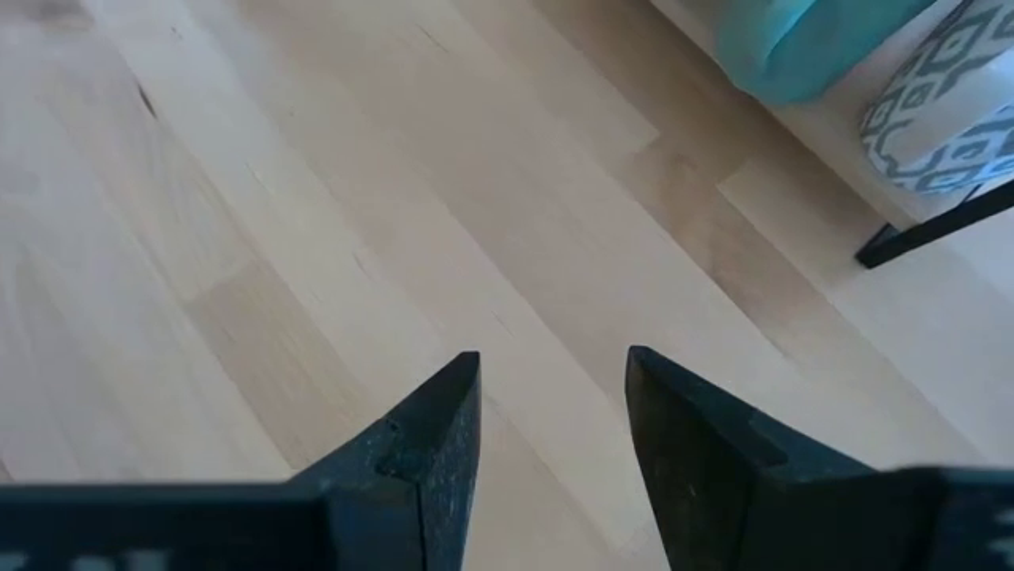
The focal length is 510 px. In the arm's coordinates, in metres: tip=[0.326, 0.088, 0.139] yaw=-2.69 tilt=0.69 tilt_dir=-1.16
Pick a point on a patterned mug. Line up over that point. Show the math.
Patterned mug: pixel (938, 124)
Spot straight below the gripper: (515, 425)
Gap right in the image ≈ 0.178 m
Gap up in the image ≈ 0.122 m
Image right, in the arm's axes = (cos(yaw), sin(yaw)) = (cos(-2.69), sin(-2.69)) = (-0.900, -0.436)
Image up, in the arm's axes = (-sin(yaw), cos(yaw)) = (0.436, -0.900)
Move = gap right × image right + gap up × image up = 0.178 × (-0.900, -0.436) + 0.122 × (0.436, -0.900) = (-0.107, -0.187) m
Goal = tip + move = (0.326, 0.088) + (-0.107, -0.187) = (0.219, -0.099) m
Distance to move = √((-0.107)² + (-0.187)²) = 0.215 m
Already lined up (within 0.02 m)? 0.215 ≥ 0.02, so no
